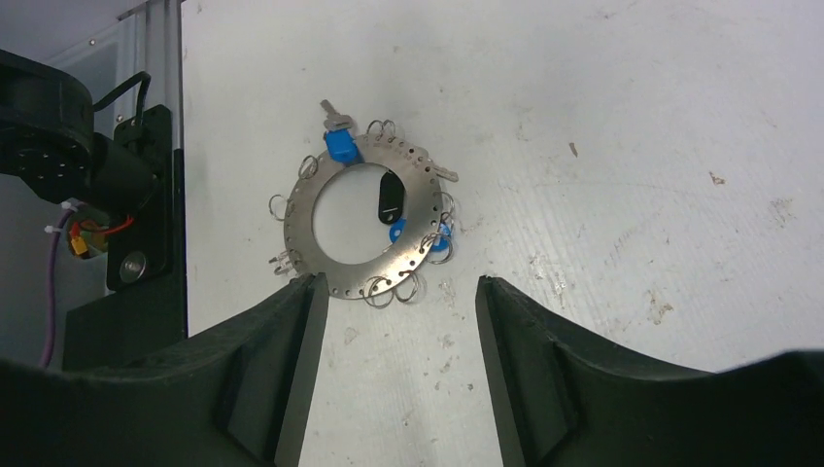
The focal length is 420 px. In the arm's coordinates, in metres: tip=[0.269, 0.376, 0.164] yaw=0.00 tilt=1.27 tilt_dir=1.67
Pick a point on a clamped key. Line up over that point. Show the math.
Clamped key: pixel (338, 122)
Where the gripper would land: (470, 342)
Offset right in the image ~ -0.110 m
Offset up in the image ~ 0.200 m
Image right, in the arm's axes = (cos(yaw), sin(yaw)) = (cos(0.00), sin(0.00)) = (1.000, 0.000)
Image up, in the arm's axes = (-sin(yaw), cos(yaw)) = (0.000, 1.000)
Move = offset right * image right + offset up * image up = -0.110 * (1.000, 0.000) + 0.200 * (0.000, 1.000) = (-0.110, 0.200) m
Target = tip + move = (0.269, 0.376) + (-0.110, 0.200) = (0.159, 0.576) m
Length of the move = sqrt((-0.110)**2 + 0.200**2) = 0.228 m
Already lined up (within 0.02 m)? 0.228 >= 0.02, so no
